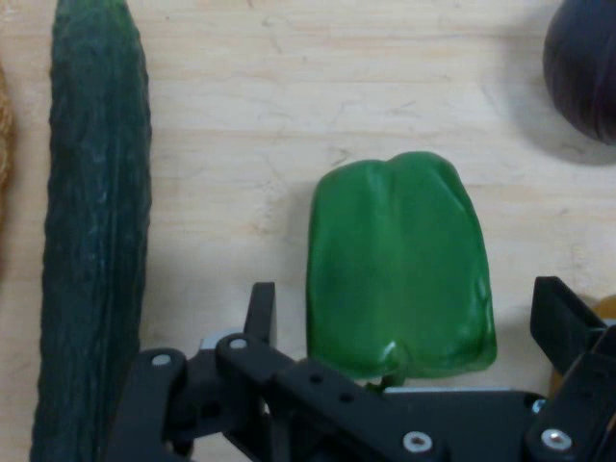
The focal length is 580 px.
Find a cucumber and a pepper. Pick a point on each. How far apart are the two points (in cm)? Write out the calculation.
Cucumber: at (97, 221), depth: about 21.9 cm
Pepper: at (398, 295), depth: about 18.5 cm
Difference in the image plane: about 11.0 cm
Depth difference = 21.9 - 18.5 = 3.4 cm
Distance = sqrt(difference in the image plane^2 + depth difference^2) = sqrt(11.0^2 + 3.4^2) = 11.5 cm
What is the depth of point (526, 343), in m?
0.24
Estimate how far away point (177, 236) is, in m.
0.26
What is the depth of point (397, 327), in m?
0.18
